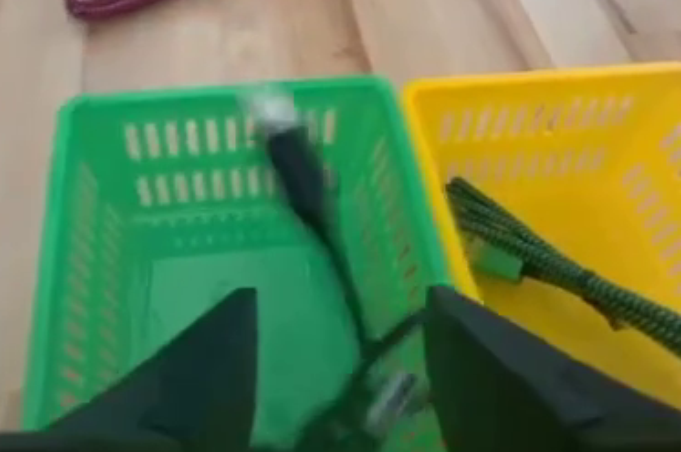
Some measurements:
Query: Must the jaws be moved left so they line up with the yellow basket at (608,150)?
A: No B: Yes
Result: A
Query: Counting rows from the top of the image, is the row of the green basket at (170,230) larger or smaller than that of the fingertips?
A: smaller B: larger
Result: A
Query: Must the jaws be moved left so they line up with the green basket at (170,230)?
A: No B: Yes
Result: B
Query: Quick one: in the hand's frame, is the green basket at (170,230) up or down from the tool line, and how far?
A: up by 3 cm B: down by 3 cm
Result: B
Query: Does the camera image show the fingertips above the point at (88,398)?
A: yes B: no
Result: A
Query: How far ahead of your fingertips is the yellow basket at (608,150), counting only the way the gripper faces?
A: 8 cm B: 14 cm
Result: B
